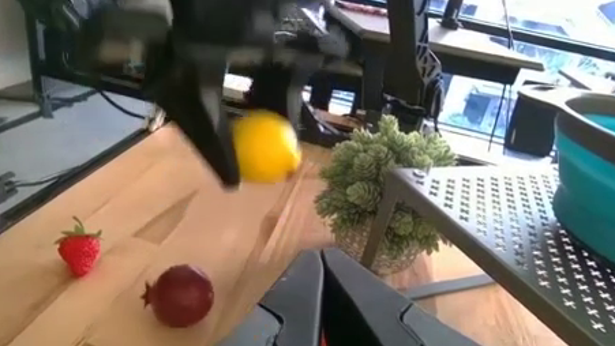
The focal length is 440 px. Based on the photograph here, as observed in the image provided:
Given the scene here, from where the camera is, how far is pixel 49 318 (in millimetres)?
310

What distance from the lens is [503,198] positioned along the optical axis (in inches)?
13.11

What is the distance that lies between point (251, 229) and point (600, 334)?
323 mm

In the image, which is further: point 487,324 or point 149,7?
point 487,324

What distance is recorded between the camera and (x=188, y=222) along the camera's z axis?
45.7 centimetres

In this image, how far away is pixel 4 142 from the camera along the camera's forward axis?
2.191 metres

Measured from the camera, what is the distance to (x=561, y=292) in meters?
0.241

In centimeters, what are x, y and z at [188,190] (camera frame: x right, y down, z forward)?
(-14.0, 2.0, 51.3)

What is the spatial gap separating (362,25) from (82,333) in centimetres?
90.5

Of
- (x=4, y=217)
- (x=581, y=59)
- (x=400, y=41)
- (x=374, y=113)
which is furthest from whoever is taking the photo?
(x=581, y=59)

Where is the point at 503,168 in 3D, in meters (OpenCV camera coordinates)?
(0.168, -0.004, 0.389)

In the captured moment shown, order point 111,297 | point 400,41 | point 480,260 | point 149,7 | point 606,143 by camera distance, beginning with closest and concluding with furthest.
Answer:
point 149,7
point 606,143
point 480,260
point 111,297
point 400,41

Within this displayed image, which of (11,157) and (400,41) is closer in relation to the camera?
(400,41)

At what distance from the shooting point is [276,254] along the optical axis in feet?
1.443

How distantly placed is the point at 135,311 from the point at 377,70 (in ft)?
2.497

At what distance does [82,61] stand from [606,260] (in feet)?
1.038

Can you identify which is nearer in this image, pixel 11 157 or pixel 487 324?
pixel 487 324

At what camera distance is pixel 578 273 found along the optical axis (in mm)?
261

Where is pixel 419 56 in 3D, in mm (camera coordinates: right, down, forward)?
(153, -160, 622)

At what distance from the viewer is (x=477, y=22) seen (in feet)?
11.176

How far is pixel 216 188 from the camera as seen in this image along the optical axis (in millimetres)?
529

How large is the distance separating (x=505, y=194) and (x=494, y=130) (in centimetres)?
351.8

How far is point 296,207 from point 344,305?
0.450m
